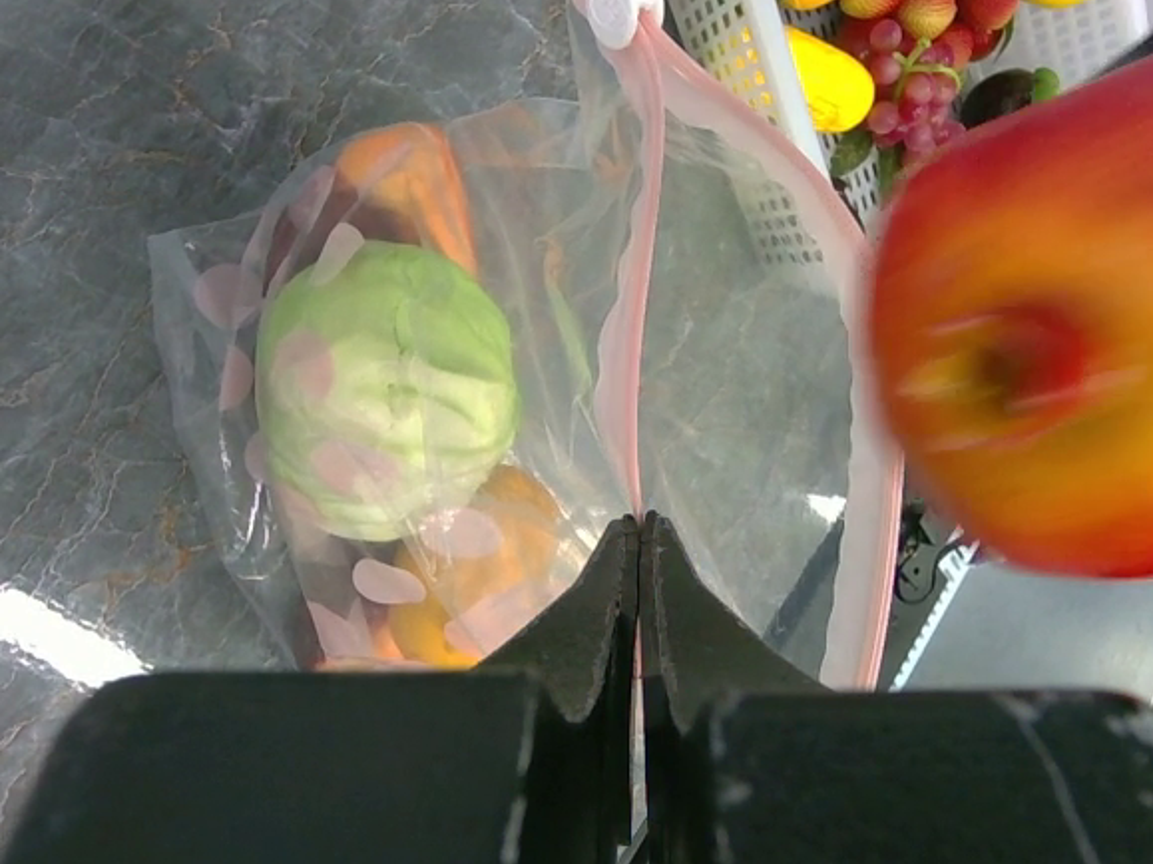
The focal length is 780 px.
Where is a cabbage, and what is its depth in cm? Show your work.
Location: (383, 383)
Endpoints: (273, 298), (486, 477)
Size in the image = √((486 − 273)² + (477 − 298)²) = 278 px
Physical size ≈ 8.5 cm
Depth = focal length × physical size / size in the image = 780 × 8.5 / 278 = 23.8 cm
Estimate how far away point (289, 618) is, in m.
0.343
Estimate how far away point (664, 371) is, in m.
0.452
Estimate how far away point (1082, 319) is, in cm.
9.1
